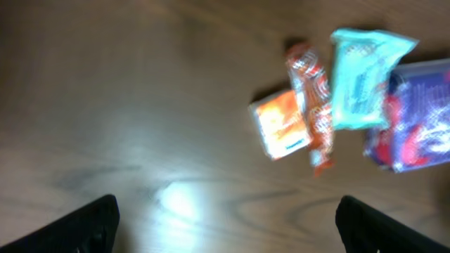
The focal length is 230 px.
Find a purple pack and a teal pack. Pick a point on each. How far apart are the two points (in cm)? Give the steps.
Purple pack: pixel (408, 147), depth ≈ 27.5 cm
Teal pack: pixel (370, 50), depth ≈ 26.0 cm
Difference across the image ≈ 12.6 cm
Depth difference = 27.5 - 26.0 = 1.5 cm
Total distance = √(difference across the image² + depth difference²) = √(12.6² + 1.5²) = 12.7 cm
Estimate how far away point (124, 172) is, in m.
0.279
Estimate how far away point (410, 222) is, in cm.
38.2
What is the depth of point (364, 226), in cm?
7.5
